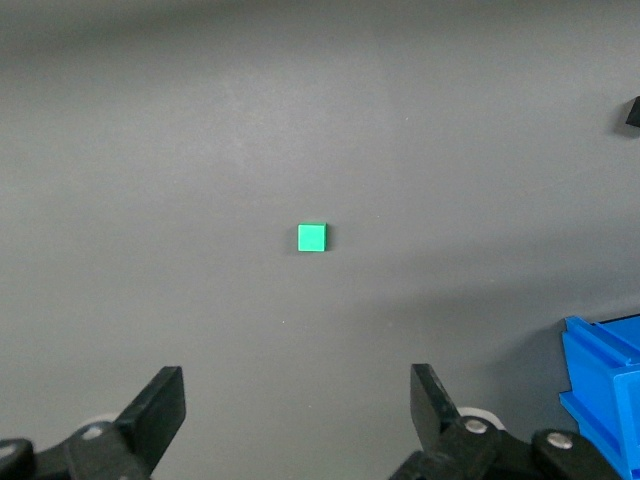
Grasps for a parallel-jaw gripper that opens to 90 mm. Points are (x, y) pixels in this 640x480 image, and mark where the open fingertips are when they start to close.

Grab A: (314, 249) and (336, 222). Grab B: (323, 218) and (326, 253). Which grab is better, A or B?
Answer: B

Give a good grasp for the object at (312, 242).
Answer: [[293, 236], [333, 236]]

